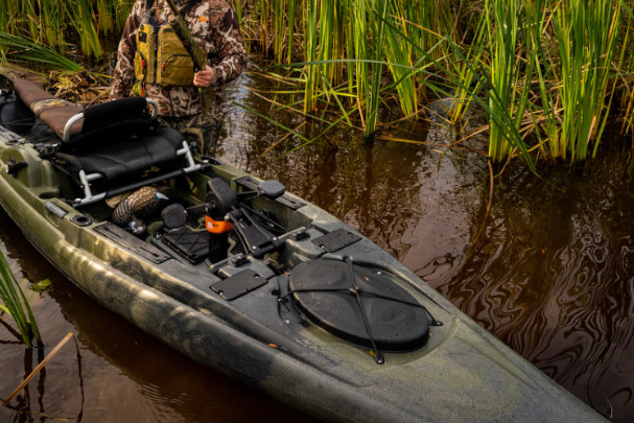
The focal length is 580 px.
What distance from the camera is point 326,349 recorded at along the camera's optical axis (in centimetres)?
263

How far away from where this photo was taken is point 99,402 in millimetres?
2852

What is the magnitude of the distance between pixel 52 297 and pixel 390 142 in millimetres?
3366

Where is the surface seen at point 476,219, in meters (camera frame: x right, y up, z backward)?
(1.17, -0.06, -4.36)

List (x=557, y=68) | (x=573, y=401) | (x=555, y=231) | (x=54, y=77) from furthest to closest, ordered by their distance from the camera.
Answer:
1. (x=54, y=77)
2. (x=557, y=68)
3. (x=555, y=231)
4. (x=573, y=401)

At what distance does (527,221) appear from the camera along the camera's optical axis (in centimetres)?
433

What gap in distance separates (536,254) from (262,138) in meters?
2.87

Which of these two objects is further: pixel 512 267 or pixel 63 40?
pixel 63 40

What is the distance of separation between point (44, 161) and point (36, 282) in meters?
0.82

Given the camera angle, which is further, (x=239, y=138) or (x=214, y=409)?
(x=239, y=138)

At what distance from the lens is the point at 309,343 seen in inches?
104

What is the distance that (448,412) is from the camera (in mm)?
2415

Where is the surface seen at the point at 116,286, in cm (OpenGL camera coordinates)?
(-111, -42, -314)

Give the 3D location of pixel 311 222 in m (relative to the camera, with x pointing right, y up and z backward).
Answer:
(-0.03, -0.07, -3.45)

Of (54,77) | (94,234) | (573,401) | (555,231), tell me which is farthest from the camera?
(54,77)

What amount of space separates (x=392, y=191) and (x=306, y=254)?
1806 millimetres

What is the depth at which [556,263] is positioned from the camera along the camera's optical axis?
389cm

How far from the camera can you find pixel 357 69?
5276 mm

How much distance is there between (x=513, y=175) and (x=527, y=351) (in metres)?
2.08

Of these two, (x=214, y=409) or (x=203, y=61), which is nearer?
(x=214, y=409)

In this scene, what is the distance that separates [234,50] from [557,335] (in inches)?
117

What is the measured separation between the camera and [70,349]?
316cm

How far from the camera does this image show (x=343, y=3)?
536cm
